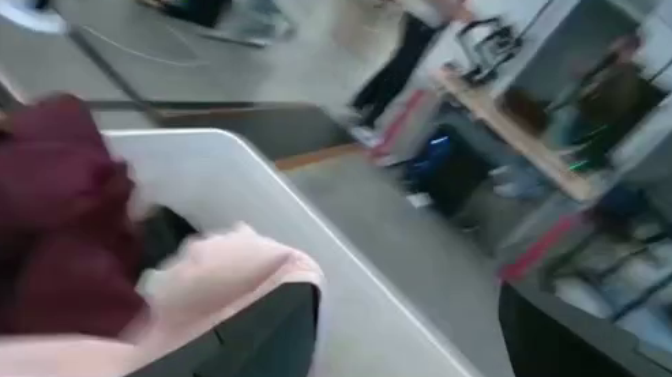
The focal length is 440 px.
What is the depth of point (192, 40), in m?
2.927
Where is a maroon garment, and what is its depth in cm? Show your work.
Pixel: (30, 274)
Opposite edges: (30, 107), (35, 333)
Span in pixels = sqrt((35 - 30)**2 + (333 - 107)**2) = 226 px
Actual span ~ 12.6 cm
Depth = focal length * actual span / span in pixels = 440 * 12.6 / 226 = 24.5 cm
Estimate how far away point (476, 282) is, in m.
2.981
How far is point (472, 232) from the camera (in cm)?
357.0
